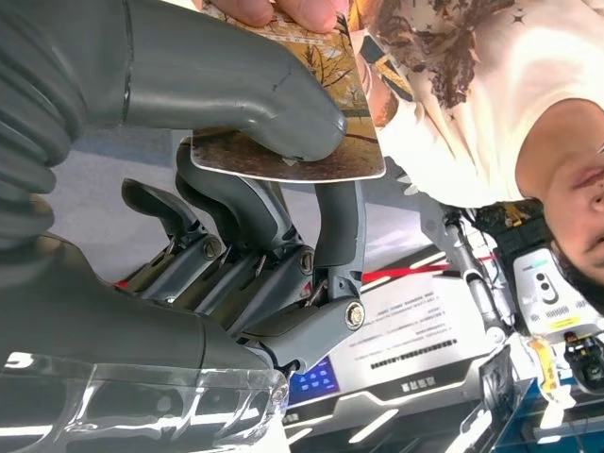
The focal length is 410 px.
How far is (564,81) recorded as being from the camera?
611 mm

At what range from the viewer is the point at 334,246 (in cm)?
14.1

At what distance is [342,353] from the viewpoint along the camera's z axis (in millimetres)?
5813

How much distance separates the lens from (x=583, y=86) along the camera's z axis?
608 millimetres

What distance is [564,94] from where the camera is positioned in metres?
0.611

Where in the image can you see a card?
[360,153]

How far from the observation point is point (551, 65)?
615 millimetres

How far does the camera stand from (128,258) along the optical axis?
272.7cm
